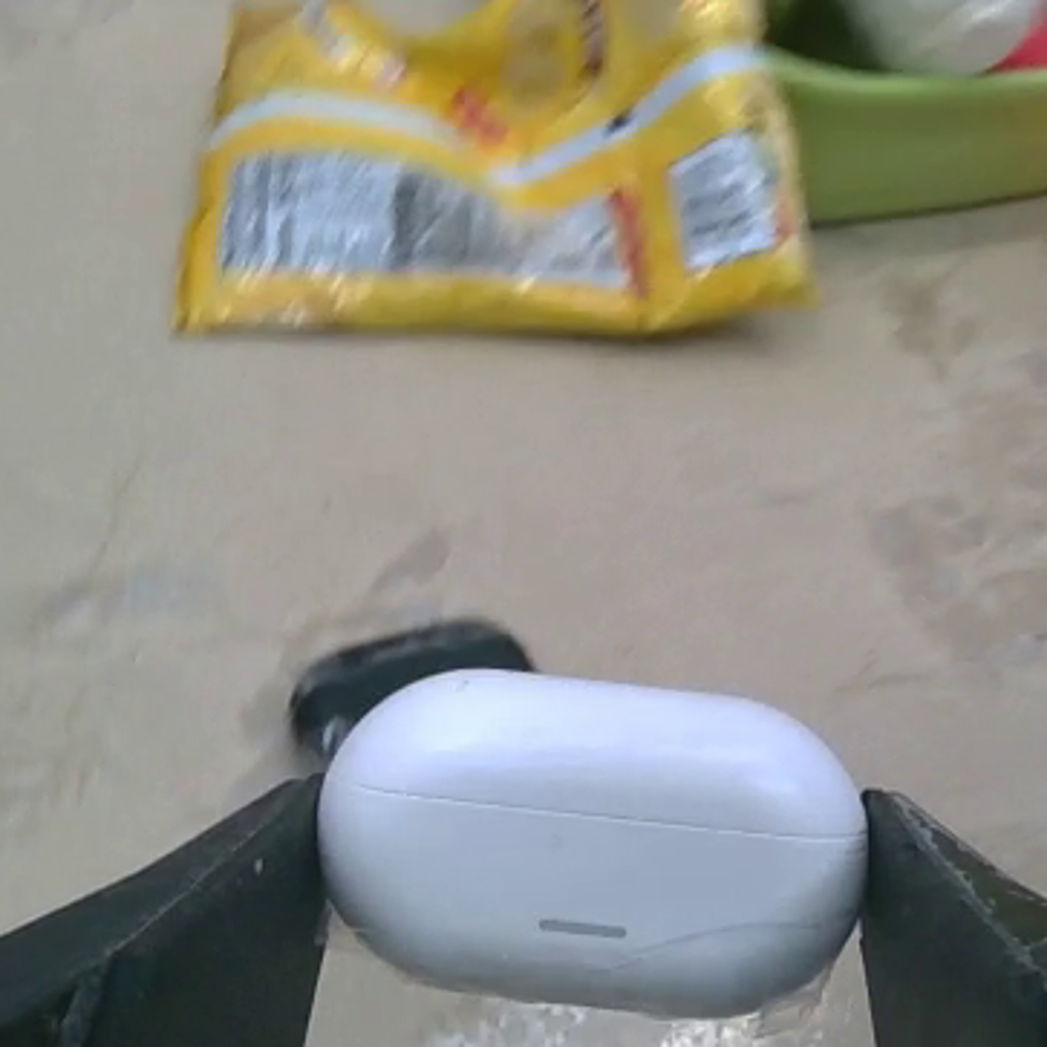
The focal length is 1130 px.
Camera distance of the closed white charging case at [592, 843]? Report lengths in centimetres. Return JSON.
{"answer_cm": 12.6}
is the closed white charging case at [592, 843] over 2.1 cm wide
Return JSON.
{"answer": true}
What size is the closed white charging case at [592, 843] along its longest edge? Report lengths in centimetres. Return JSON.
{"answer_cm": 6.4}
